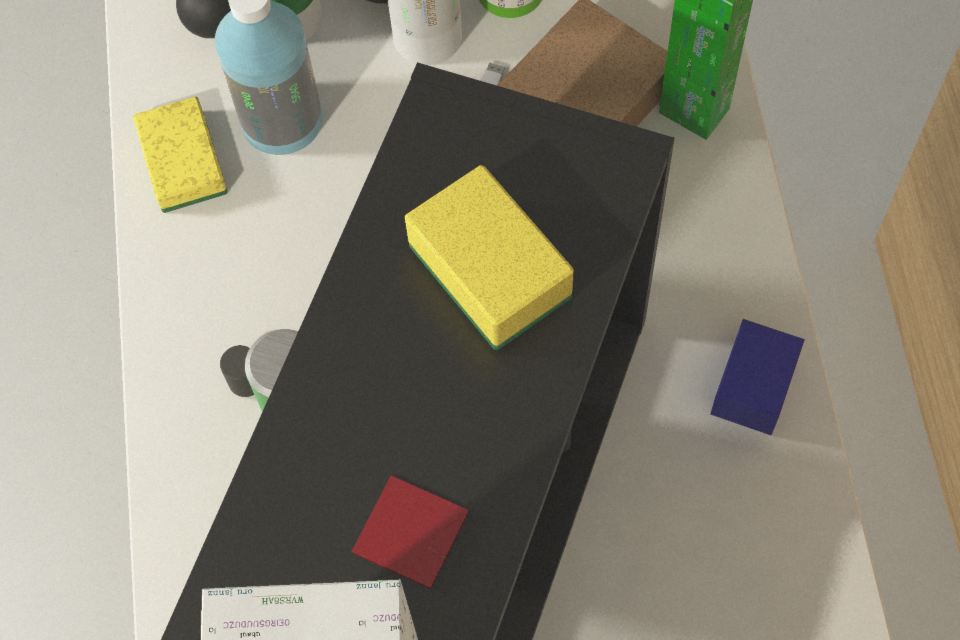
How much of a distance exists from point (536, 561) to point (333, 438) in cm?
29.6

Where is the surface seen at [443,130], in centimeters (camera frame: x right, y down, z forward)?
(-2.3, -12.1, 100.4)

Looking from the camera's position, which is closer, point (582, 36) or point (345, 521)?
point (345, 521)

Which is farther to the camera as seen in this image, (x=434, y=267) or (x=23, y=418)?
(x=23, y=418)

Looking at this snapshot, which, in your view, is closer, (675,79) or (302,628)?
(302,628)

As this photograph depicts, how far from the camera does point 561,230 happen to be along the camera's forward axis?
3.190 ft

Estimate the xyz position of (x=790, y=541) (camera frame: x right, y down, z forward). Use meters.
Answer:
(0.232, 0.165, 1.178)

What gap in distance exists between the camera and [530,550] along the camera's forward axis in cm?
116.9

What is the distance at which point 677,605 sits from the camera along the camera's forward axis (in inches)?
45.71

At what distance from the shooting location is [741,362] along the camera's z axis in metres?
1.192

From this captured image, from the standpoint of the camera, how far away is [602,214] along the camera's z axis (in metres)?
0.976

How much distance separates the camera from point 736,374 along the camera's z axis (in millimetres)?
1189

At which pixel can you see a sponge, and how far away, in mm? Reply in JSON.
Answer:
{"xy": [489, 257], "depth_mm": 922}

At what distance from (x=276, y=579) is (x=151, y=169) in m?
0.514

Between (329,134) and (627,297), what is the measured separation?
1.013ft

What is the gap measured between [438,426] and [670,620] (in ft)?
1.073

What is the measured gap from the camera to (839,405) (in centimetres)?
207.0

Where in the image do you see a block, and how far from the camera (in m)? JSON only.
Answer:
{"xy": [757, 377], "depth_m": 1.187}

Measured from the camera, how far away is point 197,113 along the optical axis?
1.318 metres
